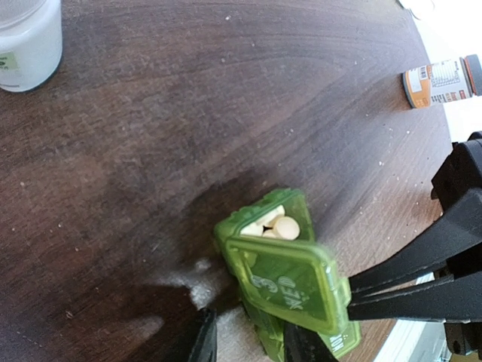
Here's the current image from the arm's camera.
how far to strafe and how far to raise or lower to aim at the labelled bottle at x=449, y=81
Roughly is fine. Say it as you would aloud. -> Right twenty-three centimetres, up eleven centimetres
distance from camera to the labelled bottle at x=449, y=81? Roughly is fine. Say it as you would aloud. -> Twenty-one centimetres
